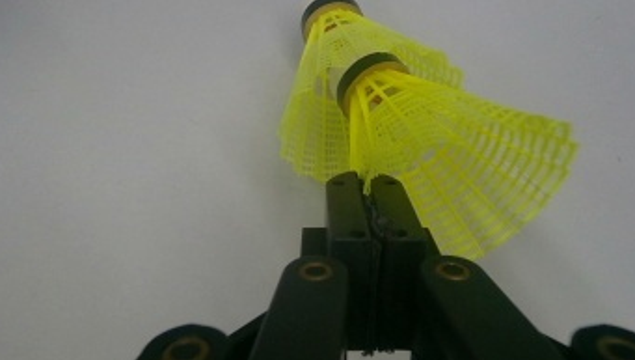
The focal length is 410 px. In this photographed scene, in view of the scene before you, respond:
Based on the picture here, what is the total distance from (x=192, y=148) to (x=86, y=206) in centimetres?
4.4

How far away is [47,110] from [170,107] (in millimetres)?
47

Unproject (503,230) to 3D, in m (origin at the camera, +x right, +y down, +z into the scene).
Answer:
(0.073, 0.020, 0.157)

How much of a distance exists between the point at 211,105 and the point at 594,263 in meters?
0.169

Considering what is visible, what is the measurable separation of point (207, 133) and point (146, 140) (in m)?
0.024

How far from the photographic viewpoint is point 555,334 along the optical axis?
14.9 centimetres

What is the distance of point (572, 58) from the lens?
191mm

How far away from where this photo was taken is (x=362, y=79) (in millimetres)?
119

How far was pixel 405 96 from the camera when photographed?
11.8 cm

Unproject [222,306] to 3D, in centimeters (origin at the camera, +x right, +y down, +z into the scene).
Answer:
(-3.4, 4.5, 14.4)

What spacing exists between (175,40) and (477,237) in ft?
0.491

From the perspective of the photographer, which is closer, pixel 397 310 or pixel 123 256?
pixel 397 310

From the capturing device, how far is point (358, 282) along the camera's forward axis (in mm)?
78

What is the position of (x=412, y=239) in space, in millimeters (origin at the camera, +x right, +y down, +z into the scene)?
(18, 11, 77)

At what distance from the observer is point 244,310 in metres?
0.144

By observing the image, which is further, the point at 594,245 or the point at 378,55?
the point at 594,245

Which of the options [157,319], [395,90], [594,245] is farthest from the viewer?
[594,245]

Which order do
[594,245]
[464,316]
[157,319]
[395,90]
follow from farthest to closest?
[594,245], [157,319], [395,90], [464,316]

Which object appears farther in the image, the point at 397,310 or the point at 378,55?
the point at 378,55

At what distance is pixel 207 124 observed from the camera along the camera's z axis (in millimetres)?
165

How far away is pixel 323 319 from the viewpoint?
2.37 inches

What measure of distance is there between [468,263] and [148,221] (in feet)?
0.389

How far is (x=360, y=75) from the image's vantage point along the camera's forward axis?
118 mm
